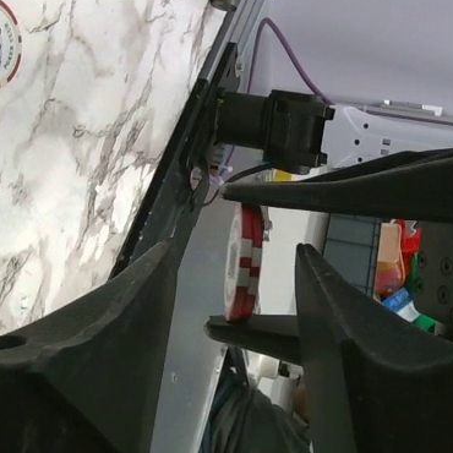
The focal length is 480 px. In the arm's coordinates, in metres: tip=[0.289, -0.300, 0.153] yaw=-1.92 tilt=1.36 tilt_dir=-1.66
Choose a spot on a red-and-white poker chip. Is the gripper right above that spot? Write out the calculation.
Red-and-white poker chip: pixel (245, 244)
Spot straight below the gripper: (234, 254)
Offset right in the picture ≈ -0.001 m
Offset up in the picture ≈ 0.007 m
Picture right, in the arm's axes = (cos(yaw), sin(yaw)) = (cos(-1.92), sin(-1.92)) = (-0.342, -0.940)
Picture up, in the arm's axes = (-sin(yaw), cos(yaw)) = (0.940, -0.342)
Move = offset right × picture right + offset up × picture up = -0.001 × (-0.342, -0.940) + 0.007 × (0.940, -0.342) = (0.007, -0.001) m
Target = tip + move = (0.289, -0.300) + (0.007, -0.001) = (0.296, -0.301) m
Distance to move = √(0.007² + (-0.001)²) = 0.007 m
Lined up (within 0.02 m)? 0.007 < 0.02, so yes
